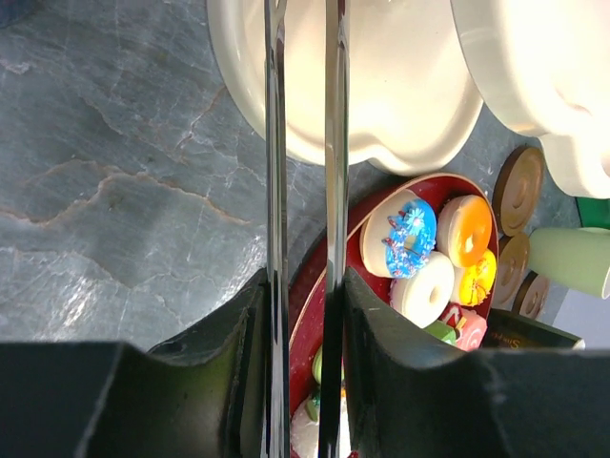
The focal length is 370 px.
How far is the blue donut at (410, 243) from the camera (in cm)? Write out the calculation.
True size ≈ 6.0 cm
Edges: (405, 278), (412, 200)
Size in the image = √((412 − 405)² + (278 − 200)²) = 78 px
Distance from the camera = focal length × true size ÷ size in the image = 370 × 6.0 ÷ 78 = 28.5 cm
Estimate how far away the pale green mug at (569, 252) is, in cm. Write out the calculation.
True size ≈ 8.0 cm
Edges: (569, 228), (569, 287)
Size in the image = 287 − 228 = 59 px
Distance from the camera = focal length × true size ÷ size in the image = 370 × 8.0 ÷ 59 = 50.2 cm
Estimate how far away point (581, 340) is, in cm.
39.4
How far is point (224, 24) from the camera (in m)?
0.18
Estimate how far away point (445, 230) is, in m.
0.33
